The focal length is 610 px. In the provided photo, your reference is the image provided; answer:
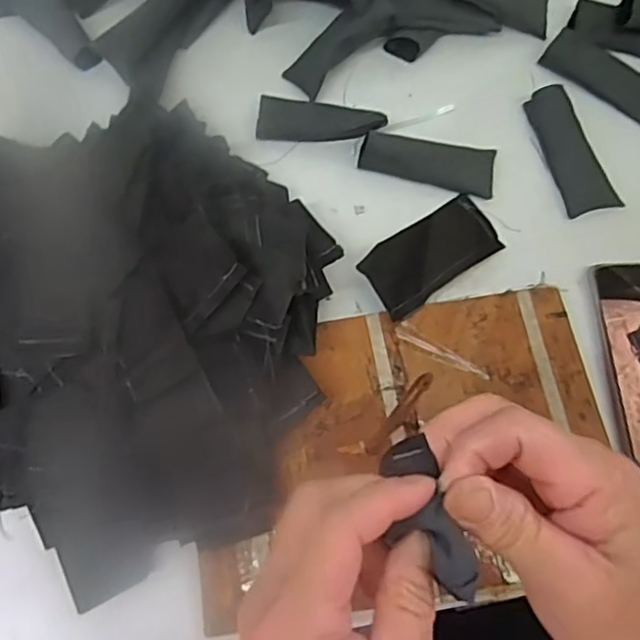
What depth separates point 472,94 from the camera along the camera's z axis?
0.50 m

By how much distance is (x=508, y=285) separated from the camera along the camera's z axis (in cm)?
45.7

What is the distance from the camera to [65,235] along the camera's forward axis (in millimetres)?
401

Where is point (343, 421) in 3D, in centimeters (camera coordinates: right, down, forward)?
(1.5, 6.6, 41.8)

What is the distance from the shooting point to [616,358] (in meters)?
0.43

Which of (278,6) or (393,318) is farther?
(278,6)

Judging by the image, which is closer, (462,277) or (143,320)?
(143,320)

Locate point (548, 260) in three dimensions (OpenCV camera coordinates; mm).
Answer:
(170, -46, 462)

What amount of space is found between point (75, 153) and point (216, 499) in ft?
0.85

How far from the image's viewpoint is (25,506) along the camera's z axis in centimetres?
40.4

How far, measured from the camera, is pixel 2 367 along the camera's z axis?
1.275 ft

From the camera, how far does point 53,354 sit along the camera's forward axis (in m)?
0.39

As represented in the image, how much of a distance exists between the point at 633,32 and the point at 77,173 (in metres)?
0.47

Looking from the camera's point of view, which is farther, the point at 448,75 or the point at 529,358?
the point at 448,75

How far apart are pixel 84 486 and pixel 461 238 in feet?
1.03

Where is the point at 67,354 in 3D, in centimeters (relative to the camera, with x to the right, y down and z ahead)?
(-16.3, 2.2, 39.0)

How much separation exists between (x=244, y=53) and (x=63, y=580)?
0.42 meters

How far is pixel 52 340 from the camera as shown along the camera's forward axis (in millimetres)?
390

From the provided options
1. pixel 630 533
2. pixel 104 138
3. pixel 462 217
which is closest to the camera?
pixel 630 533

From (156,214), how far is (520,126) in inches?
11.91

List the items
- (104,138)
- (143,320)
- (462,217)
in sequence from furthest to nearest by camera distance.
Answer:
(462,217) → (104,138) → (143,320)

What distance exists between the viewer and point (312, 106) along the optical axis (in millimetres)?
480

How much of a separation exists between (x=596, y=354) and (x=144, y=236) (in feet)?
1.06
